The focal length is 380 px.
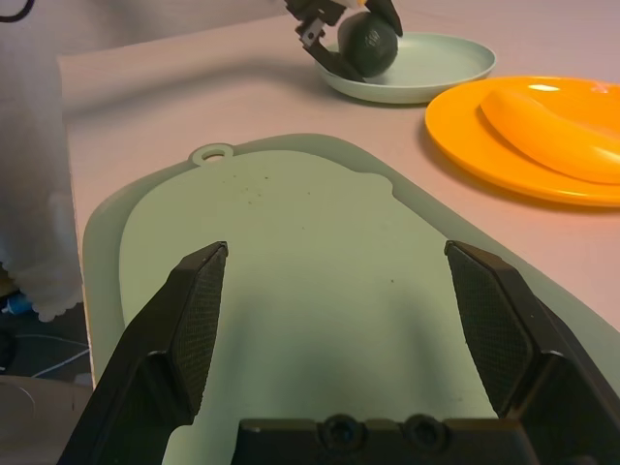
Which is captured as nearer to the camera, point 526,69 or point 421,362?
point 421,362

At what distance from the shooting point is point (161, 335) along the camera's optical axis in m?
0.084

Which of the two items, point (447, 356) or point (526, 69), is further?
point (526, 69)

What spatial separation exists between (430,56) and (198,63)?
0.960 feet

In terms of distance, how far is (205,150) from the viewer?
0.324m

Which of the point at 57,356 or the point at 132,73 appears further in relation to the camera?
the point at 57,356

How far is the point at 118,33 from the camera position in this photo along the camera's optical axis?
74.1 cm

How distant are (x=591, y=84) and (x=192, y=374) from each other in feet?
1.318

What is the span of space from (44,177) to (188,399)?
3.157 ft

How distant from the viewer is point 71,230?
94.5 centimetres

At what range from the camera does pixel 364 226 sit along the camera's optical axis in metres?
0.238

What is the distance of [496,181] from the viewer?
0.258 meters

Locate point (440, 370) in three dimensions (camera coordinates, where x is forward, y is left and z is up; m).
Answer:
(0.164, -0.059, -0.060)

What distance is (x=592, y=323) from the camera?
0.581 ft

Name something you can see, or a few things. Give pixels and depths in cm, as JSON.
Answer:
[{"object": "yellow plate", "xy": [485, 146], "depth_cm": 29.0}, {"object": "banana", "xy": [553, 126], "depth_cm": 27.0}, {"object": "avocado", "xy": [367, 41], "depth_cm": 37.4}, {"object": "green plate", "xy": [441, 69], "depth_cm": 41.8}, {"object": "cutting board", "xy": [310, 242], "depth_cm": 22.9}]

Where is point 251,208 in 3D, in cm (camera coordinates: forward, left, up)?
(25.8, 3.6, 1.6)

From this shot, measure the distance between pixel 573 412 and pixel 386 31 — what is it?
15.20 inches

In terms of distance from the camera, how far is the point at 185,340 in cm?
8.9
